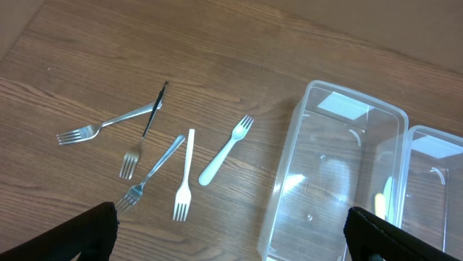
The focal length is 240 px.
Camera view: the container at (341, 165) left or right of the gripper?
right
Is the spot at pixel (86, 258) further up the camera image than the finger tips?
no
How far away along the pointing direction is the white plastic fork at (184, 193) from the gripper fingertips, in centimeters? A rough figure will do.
26 centimeters
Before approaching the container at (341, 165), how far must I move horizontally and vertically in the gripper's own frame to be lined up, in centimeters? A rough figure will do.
right: 22 centimeters, down: 20 centimeters
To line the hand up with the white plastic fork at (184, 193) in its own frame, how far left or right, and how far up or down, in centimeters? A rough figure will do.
left: 9 centimeters, down: 22 centimeters
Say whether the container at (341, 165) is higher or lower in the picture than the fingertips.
higher
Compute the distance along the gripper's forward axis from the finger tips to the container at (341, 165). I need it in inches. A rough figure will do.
13 inches
